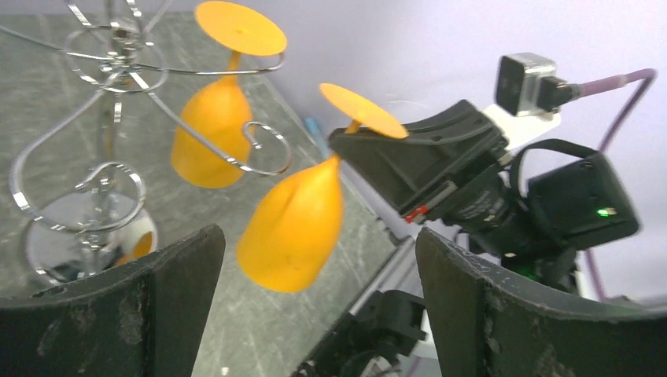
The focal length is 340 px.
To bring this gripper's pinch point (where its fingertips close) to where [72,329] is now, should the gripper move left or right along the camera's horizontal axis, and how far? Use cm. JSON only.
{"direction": "left", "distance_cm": 4.2}

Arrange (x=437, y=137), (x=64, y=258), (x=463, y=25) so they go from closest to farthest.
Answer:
(x=437, y=137) < (x=64, y=258) < (x=463, y=25)

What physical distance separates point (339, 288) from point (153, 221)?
0.328 metres

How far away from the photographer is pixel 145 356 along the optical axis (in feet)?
0.286

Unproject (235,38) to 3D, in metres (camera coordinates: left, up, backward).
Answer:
(0.078, 0.123, -0.272)

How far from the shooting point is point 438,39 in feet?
1.910

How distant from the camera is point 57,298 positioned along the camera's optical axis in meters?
0.069

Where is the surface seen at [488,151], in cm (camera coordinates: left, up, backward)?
(-11.8, 2.9, -25.6)

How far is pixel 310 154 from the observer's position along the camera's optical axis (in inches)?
29.48

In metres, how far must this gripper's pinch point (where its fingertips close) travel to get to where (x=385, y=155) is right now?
0.133

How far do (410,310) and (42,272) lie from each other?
46.3cm

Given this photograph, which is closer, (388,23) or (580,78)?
(580,78)

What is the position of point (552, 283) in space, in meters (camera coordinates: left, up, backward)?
(-0.196, -0.083, -0.299)

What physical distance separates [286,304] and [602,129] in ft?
1.815

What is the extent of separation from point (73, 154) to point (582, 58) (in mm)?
741

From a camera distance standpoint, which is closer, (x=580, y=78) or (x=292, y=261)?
(x=292, y=261)

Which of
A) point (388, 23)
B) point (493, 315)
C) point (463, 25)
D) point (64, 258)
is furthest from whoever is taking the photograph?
point (388, 23)

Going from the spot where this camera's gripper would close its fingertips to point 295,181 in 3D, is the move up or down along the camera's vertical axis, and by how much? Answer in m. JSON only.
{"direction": "up", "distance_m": 0.025}

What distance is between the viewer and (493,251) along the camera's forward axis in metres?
0.317

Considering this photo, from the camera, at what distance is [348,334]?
0.556 meters

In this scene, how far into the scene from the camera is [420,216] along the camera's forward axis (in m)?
0.274

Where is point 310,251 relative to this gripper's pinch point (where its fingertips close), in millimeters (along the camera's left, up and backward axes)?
(12, -33, -132)

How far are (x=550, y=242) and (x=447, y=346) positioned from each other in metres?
0.249

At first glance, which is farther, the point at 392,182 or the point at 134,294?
the point at 392,182

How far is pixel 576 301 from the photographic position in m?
0.070

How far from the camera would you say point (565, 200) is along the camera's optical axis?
27.1 cm

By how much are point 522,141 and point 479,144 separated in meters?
0.036
